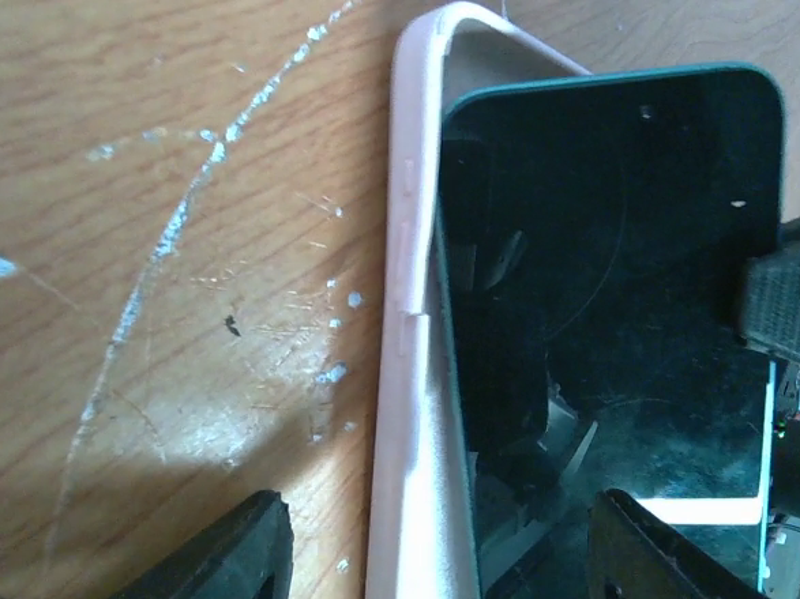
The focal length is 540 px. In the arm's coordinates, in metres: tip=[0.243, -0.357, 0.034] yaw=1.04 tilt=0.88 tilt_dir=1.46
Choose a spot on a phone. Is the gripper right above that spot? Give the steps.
Phone: pixel (609, 203)
Going straight down, the gripper lands at: (352, 486)
Gap right in the picture ≈ 0.037 m
Gap up in the picture ≈ 0.058 m
Picture right, in the arm's axes = (cos(yaw), sin(yaw)) = (cos(1.04), sin(1.04)) = (0.506, 0.862)
Picture up, in the arm's axes = (-sin(yaw), cos(yaw)) = (-0.862, 0.506)
Move = gap right × picture right + gap up × picture up = 0.037 × (0.506, 0.862) + 0.058 × (-0.862, 0.506) = (-0.031, 0.061) m
New position = tip + move = (0.243, -0.357) + (-0.031, 0.061) = (0.212, -0.296) m
Length of the move = √((-0.031)² + 0.061²) = 0.068 m
Lined up (within 0.02 m)? 0.068 ≥ 0.02, so no
